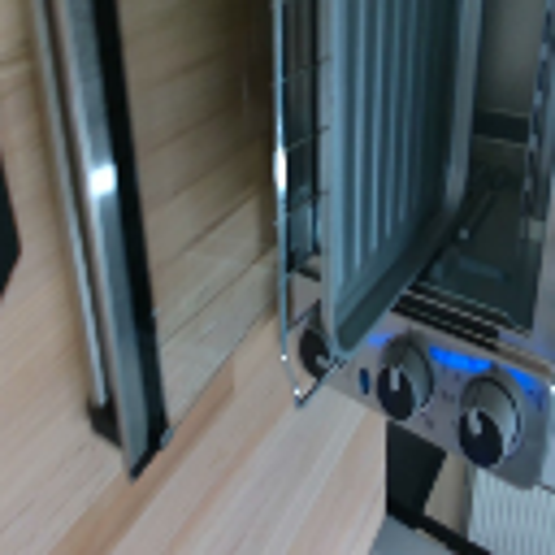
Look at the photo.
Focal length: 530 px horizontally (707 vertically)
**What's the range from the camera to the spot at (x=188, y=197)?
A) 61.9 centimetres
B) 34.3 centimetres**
B) 34.3 centimetres

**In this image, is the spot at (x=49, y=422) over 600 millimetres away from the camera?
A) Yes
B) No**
B) No

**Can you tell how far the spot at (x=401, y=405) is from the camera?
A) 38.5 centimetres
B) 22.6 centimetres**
A) 38.5 centimetres

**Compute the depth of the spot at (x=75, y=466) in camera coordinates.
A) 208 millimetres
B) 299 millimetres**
B) 299 millimetres

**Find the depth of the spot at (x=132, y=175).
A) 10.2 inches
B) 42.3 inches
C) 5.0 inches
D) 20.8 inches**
A) 10.2 inches

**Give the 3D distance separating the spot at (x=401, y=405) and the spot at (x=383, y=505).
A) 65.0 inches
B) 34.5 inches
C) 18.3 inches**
C) 18.3 inches

